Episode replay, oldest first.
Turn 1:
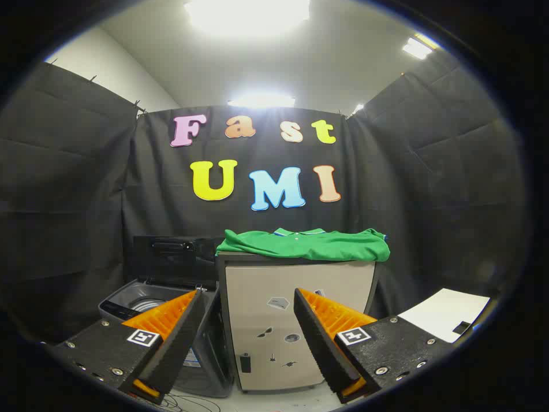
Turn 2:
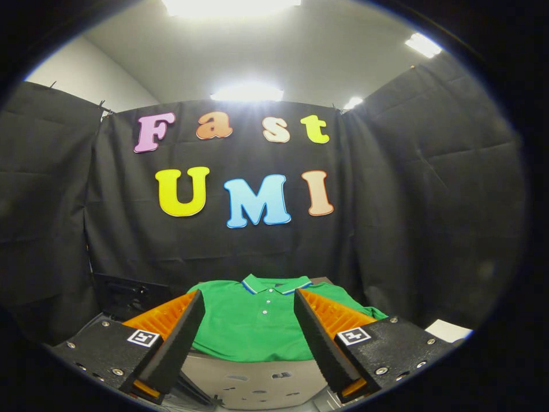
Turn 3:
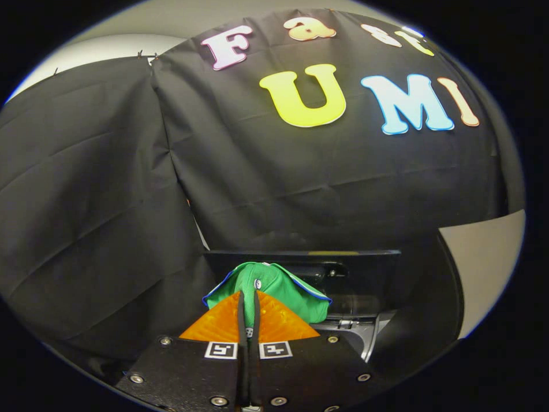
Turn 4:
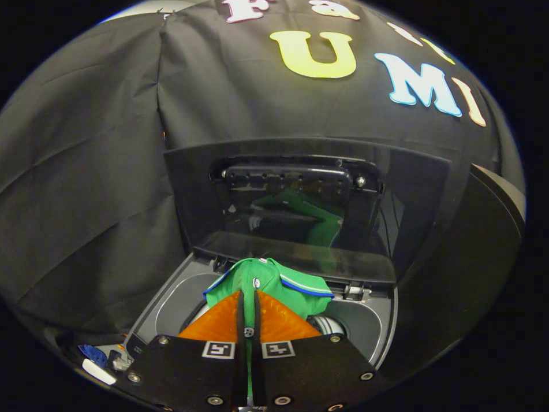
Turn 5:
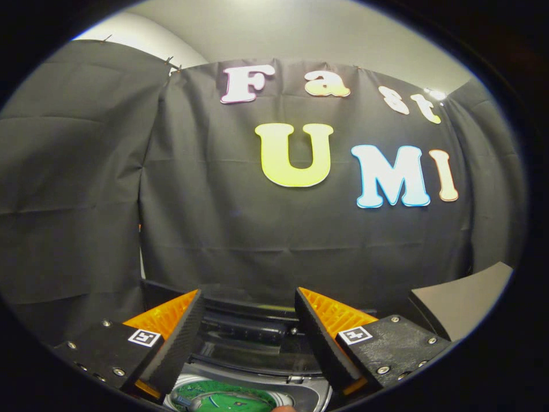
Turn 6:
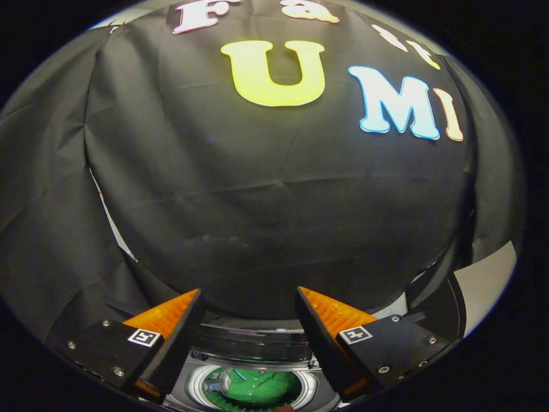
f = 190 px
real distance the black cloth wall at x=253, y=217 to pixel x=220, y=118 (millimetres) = 373
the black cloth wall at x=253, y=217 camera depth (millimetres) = 620
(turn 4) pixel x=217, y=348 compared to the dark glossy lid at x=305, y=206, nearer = pixel x=217, y=348
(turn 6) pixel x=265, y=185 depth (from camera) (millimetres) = 584
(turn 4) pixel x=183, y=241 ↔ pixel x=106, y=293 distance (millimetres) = 444
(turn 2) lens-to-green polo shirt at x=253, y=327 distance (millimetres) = 264
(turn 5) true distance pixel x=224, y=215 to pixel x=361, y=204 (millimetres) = 539
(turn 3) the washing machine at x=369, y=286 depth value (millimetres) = 277
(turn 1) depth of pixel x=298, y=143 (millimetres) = 1326
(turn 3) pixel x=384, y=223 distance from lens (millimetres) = 713
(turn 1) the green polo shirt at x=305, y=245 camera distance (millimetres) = 431
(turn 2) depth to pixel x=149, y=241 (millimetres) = 860
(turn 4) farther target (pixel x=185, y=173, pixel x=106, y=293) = pixel x=106, y=293
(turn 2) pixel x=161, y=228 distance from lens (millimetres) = 902
